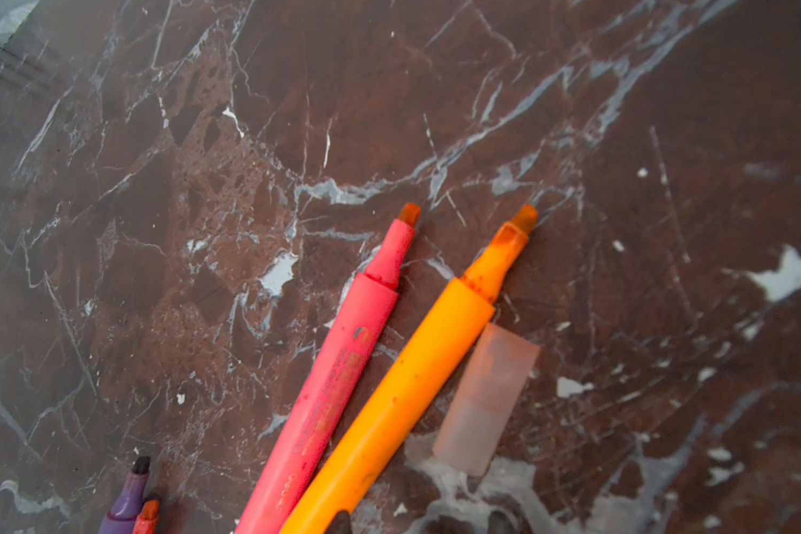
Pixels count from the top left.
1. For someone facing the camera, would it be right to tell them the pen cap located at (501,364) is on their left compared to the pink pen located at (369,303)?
yes
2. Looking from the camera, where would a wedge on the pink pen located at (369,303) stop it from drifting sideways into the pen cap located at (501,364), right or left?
right
